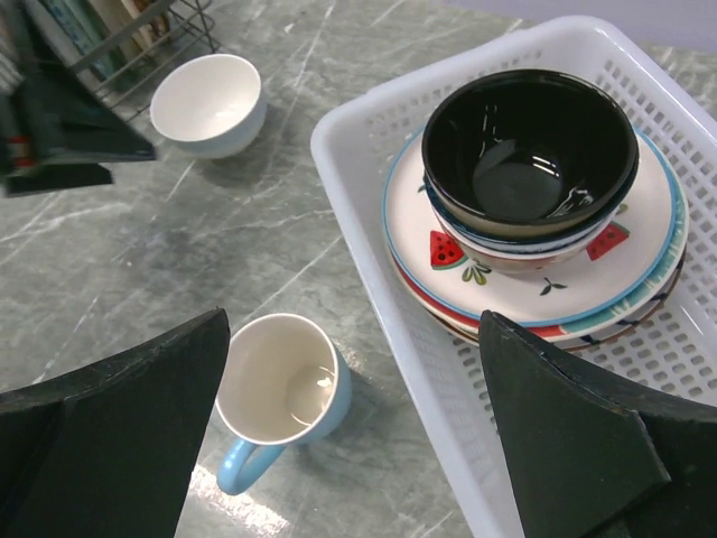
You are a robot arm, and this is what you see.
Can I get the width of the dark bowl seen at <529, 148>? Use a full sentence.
The true width of the dark bowl seen at <529, 148> is 11.3 centimeters.
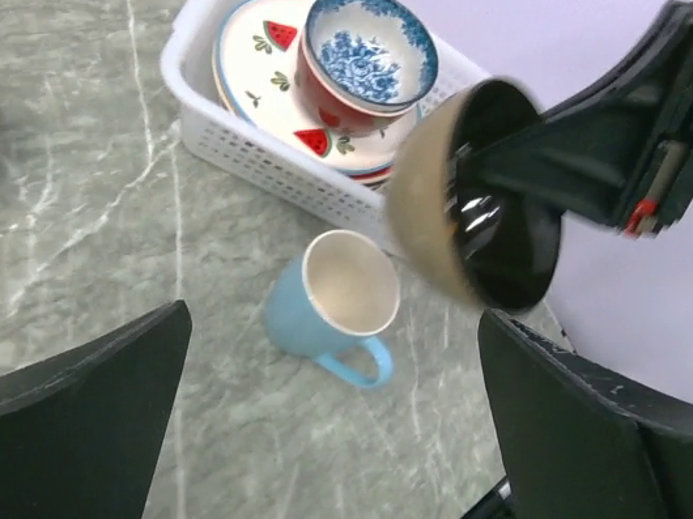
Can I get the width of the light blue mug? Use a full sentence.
The true width of the light blue mug is 8.7 centimeters.
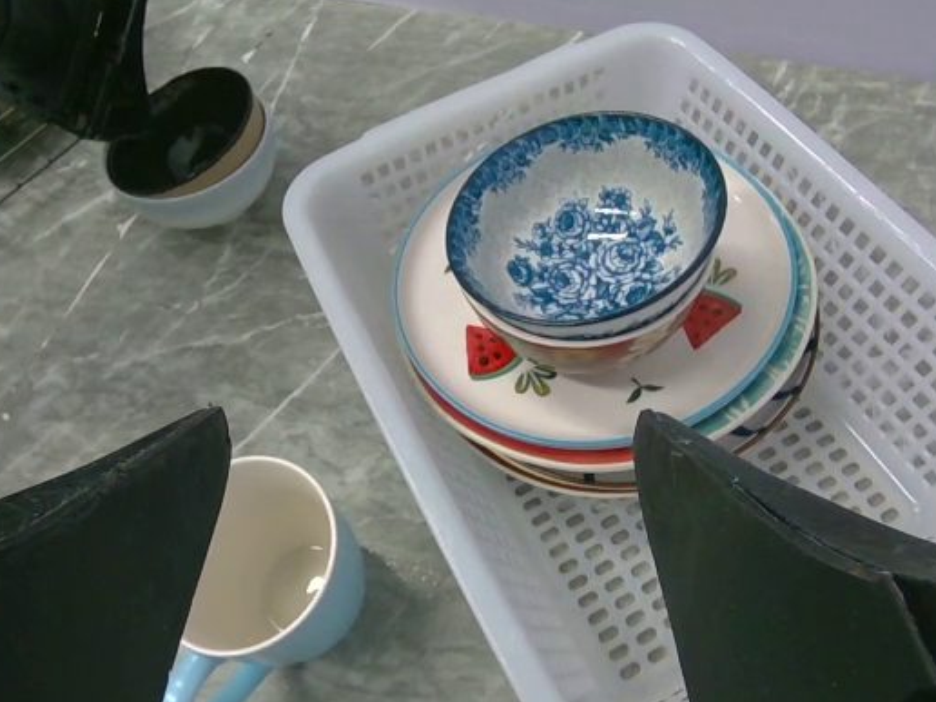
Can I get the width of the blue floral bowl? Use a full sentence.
The true width of the blue floral bowl is 11.7 centimeters.
